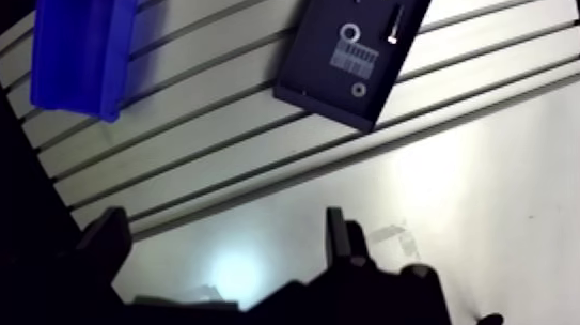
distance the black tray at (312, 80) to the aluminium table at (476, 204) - 292 millimetres
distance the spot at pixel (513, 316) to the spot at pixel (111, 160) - 715 millimetres
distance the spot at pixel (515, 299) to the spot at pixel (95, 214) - 703 millimetres
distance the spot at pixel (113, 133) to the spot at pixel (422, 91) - 401 millimetres
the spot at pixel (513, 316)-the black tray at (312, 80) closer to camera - The black tray at (312, 80)
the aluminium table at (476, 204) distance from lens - 538 millimetres
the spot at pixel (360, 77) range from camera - 477 millimetres
